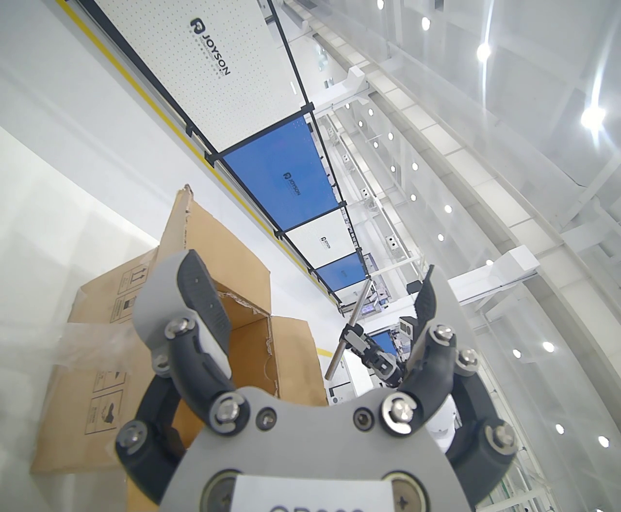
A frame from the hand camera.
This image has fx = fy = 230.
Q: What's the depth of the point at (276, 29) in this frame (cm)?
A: Approx. 163.9 cm
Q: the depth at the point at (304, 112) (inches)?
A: Approx. 86.1 in
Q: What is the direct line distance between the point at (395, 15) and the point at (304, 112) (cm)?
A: Approx. 622.7 cm
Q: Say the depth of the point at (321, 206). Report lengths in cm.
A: Approx. 328.9 cm
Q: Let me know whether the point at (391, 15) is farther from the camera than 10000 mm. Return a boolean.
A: False
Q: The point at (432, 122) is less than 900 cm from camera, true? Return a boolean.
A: True
